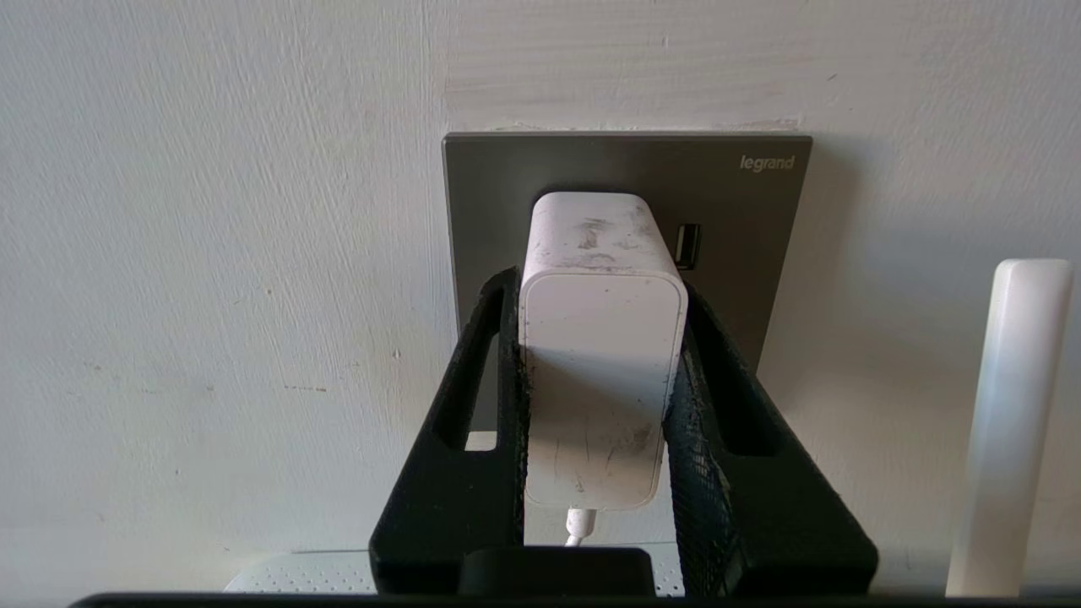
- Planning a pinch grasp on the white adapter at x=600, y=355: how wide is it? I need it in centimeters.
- 2.8 cm
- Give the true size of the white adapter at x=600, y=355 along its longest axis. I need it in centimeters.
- 7.1 cm
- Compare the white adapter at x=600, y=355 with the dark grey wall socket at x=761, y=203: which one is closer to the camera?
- The white adapter
